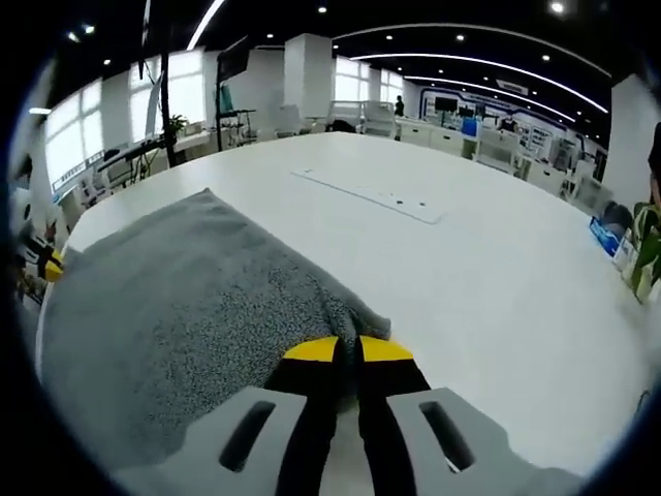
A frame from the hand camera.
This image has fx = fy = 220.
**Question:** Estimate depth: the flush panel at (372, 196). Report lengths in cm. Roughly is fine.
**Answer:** 31 cm

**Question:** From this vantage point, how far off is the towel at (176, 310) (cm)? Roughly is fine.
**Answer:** 12 cm

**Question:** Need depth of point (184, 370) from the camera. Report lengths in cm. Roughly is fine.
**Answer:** 9 cm

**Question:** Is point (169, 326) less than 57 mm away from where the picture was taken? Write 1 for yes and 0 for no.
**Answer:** 0

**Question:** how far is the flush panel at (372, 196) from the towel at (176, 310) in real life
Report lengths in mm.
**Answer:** 281 mm

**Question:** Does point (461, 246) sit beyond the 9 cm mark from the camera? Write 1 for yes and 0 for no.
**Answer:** 1

